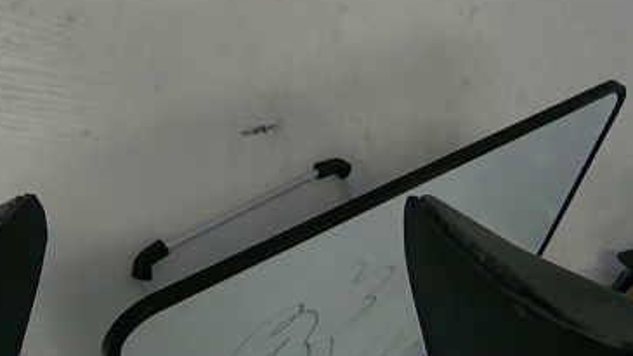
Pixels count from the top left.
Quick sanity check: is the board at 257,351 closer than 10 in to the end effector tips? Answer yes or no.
Yes
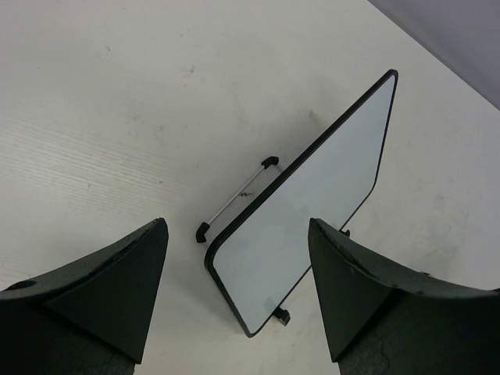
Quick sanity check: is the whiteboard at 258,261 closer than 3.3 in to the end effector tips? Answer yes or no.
No
